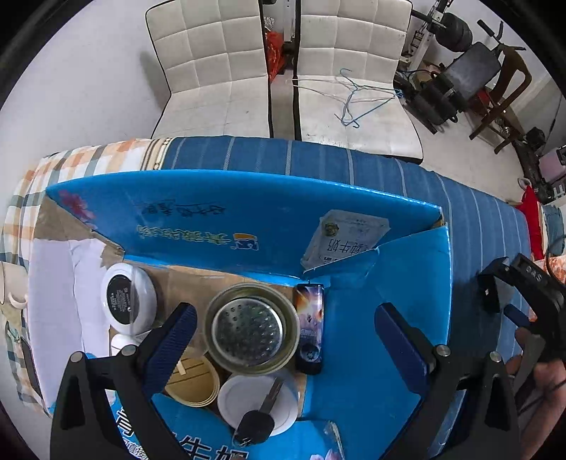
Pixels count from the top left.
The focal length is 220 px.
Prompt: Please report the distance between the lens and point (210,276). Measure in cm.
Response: ~20.5 cm

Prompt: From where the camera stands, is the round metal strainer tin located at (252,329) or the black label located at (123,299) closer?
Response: the round metal strainer tin

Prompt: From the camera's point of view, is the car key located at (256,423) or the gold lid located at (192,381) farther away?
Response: the gold lid

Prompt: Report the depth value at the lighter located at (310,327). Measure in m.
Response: ~0.171 m

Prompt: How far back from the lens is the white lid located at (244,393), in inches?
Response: ~5.6 in

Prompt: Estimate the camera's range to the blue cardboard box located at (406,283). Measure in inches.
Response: ~4.5 in

